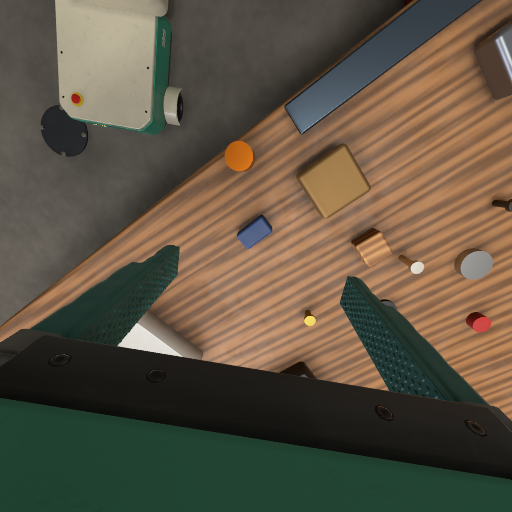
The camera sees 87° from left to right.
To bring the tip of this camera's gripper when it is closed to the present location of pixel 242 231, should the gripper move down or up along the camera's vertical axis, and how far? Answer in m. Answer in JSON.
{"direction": "up", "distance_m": 0.059}

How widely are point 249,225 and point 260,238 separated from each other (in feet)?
0.100

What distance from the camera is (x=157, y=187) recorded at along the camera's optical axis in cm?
130.7

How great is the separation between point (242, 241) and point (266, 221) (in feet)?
0.184

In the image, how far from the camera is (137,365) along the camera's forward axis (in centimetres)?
6.9

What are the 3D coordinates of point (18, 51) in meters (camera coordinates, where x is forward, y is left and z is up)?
(1.166, 1.033, 0.889)

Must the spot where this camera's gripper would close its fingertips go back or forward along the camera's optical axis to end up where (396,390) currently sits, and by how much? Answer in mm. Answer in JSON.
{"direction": "back", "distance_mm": 86}

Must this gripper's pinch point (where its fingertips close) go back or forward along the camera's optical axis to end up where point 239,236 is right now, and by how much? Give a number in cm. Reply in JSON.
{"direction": "forward", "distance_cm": 27.3}

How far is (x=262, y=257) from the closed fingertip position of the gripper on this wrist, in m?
0.319

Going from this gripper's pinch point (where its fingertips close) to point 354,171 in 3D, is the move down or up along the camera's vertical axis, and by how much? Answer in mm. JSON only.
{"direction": "up", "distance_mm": 149}

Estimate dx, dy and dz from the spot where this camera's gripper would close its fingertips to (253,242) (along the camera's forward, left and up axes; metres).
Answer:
(0.275, 0.009, 0.039)

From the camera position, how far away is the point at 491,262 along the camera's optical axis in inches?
19.27

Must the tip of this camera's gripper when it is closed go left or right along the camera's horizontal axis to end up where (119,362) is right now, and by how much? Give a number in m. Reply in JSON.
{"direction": "left", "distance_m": 0.040}

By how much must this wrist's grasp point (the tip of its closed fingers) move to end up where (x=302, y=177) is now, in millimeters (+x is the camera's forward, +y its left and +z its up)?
(224, -71, 142)

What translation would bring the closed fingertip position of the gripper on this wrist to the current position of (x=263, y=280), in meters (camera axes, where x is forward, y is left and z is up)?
(0.333, -0.011, -0.034)

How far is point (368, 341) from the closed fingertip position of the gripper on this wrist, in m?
0.088

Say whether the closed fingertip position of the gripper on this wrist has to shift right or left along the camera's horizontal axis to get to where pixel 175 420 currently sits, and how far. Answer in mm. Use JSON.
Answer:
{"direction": "left", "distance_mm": 22}

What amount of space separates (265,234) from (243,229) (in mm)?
40

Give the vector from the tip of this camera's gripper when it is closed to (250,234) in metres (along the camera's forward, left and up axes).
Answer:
(0.271, 0.014, 0.053)

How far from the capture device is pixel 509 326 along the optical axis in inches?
21.42
